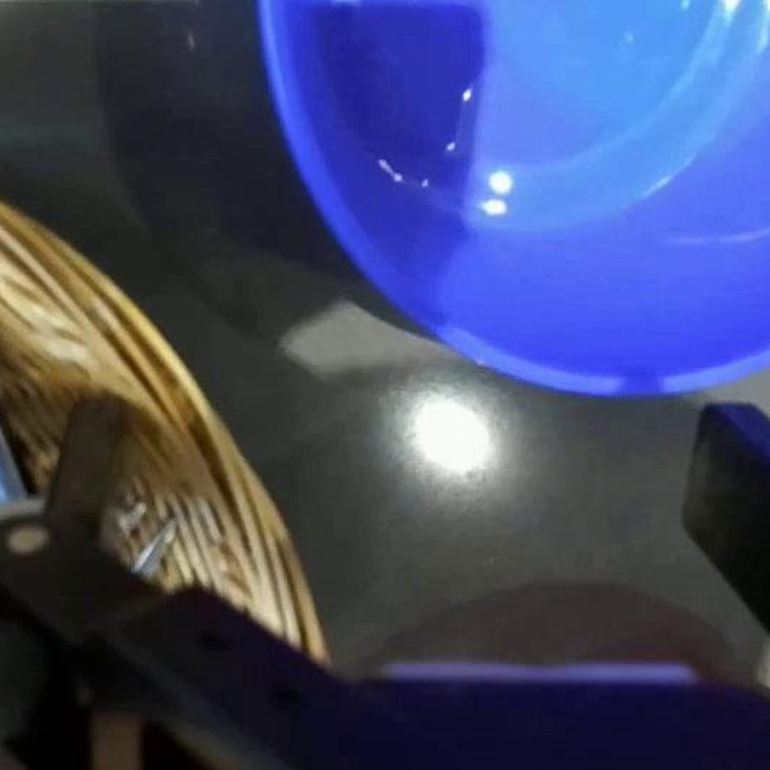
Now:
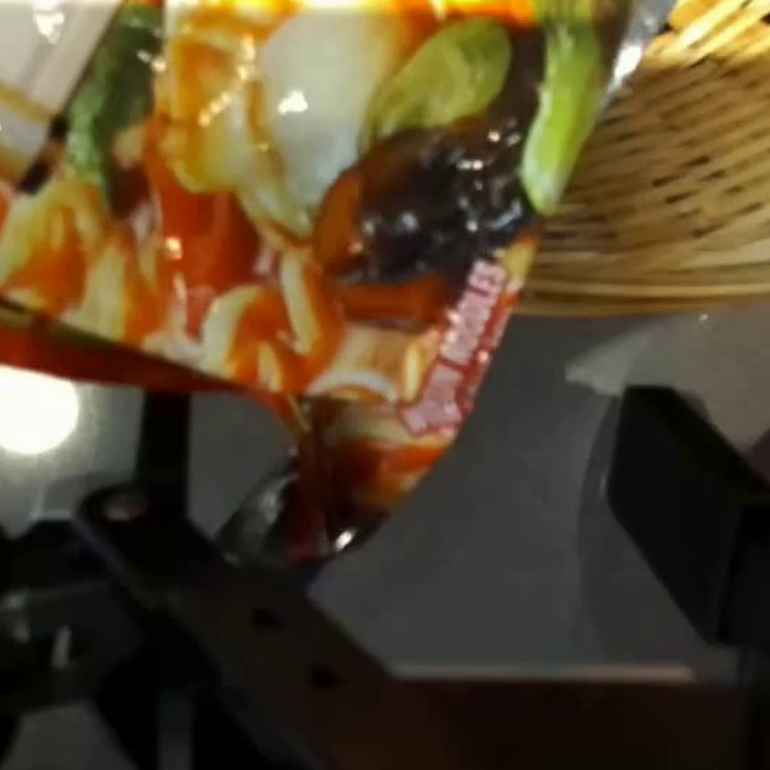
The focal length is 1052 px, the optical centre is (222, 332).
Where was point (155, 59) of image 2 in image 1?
out of view
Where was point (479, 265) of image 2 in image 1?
out of view
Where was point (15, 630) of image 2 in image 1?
on the gripper
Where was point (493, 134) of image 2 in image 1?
out of view
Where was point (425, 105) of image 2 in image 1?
out of view
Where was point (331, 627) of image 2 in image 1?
on the gripper
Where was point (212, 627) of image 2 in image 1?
on the gripper
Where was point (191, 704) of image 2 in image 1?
on the gripper
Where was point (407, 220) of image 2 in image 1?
out of view
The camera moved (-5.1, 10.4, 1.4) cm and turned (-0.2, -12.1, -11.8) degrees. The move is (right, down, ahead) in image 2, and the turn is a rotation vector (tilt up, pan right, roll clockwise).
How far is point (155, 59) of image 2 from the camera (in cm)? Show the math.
In image 1: out of view, so can't triangulate
Depth by eye: about 12.4 cm
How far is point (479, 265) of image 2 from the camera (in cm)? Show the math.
In image 1: out of view, so can't triangulate
Depth by eye: about 12.7 cm
